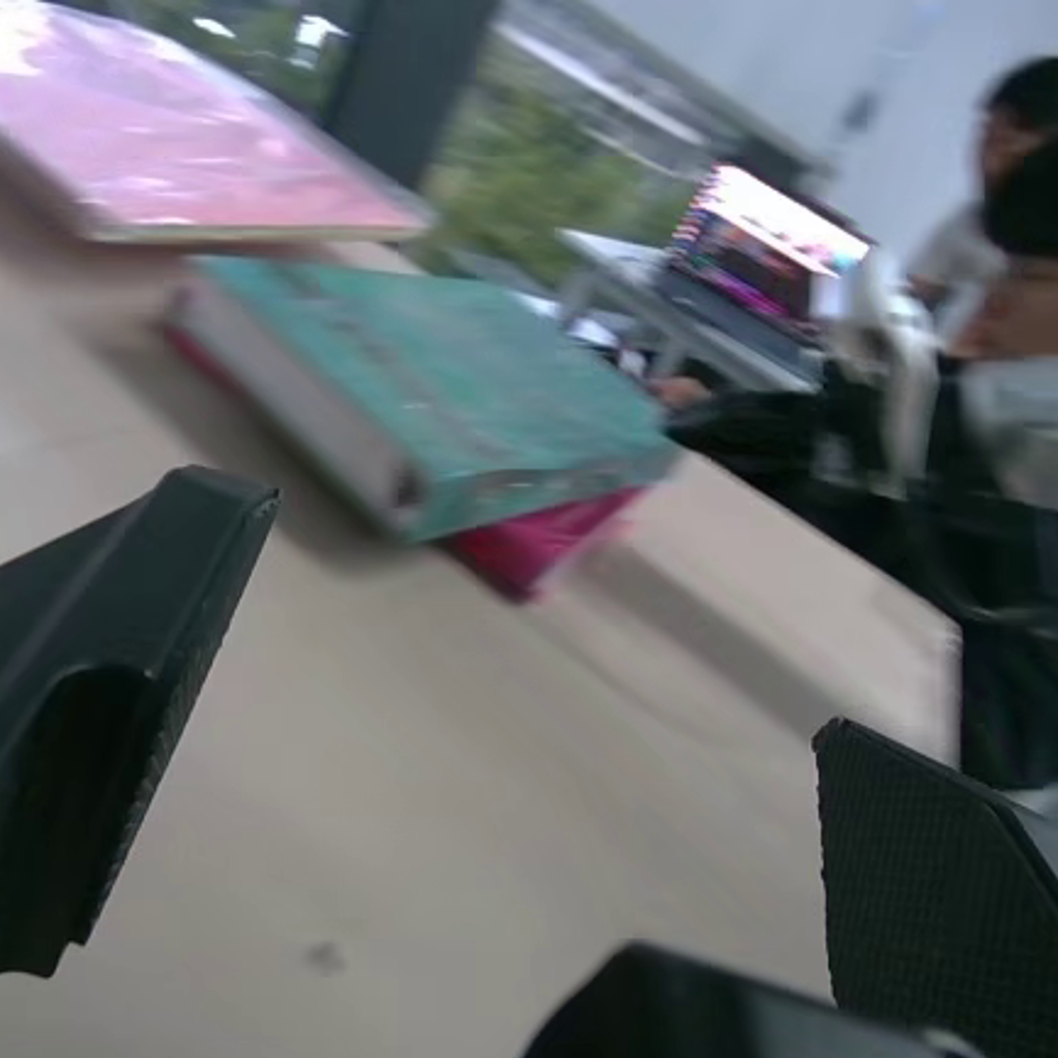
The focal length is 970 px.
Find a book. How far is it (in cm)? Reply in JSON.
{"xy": [426, 384], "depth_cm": 40.0}
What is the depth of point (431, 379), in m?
0.41
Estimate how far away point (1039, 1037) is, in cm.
7.0
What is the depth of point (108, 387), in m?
0.38
